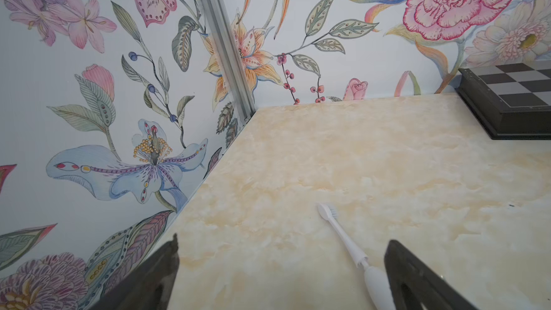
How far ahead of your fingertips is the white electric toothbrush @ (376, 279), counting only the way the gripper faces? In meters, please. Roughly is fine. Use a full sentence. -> The white electric toothbrush @ (376, 279) lies ahead of the gripper tips, along the gripper axis, by 0.04 meters.
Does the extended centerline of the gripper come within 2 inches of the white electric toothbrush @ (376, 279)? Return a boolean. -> False
